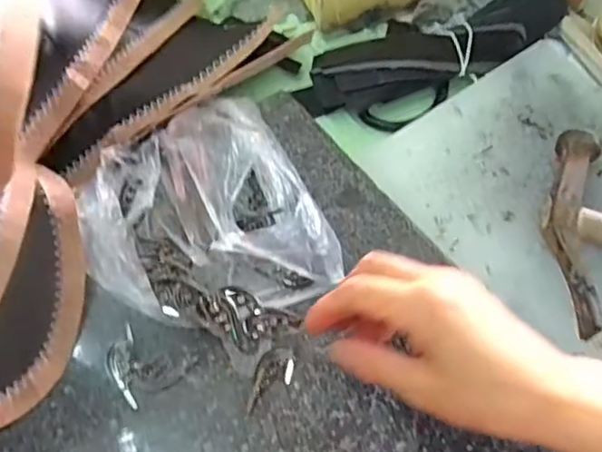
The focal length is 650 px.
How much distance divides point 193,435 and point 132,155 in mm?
193

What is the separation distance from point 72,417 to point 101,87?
22.1 centimetres

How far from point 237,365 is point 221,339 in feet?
0.060

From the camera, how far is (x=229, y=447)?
0.354m

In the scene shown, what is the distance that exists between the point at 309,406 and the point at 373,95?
24.5 centimetres

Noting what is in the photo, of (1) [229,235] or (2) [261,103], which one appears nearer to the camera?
(1) [229,235]

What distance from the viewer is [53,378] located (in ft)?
1.218

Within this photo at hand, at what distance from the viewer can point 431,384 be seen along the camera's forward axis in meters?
0.302

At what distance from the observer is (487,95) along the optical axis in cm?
48.5

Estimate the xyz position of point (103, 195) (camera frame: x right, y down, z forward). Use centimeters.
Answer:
(-12.2, -1.9, 40.0)

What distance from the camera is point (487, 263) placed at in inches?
16.45

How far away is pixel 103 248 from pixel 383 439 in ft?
0.647

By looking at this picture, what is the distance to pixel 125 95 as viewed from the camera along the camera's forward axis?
460mm

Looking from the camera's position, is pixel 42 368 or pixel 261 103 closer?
pixel 42 368

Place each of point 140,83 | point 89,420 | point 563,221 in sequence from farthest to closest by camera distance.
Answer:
point 140,83 > point 563,221 > point 89,420

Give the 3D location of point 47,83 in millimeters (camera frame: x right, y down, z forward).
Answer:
(-167, -94, 426)

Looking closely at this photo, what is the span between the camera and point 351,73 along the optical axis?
49.7 cm

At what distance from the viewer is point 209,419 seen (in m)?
0.362

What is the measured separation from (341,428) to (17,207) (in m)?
0.220

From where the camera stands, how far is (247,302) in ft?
1.291

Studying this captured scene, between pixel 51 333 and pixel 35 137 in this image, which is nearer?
pixel 51 333

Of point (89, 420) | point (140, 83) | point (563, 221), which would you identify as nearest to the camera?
point (89, 420)

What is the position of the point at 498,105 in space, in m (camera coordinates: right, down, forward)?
(0.146, -0.089, 0.478)
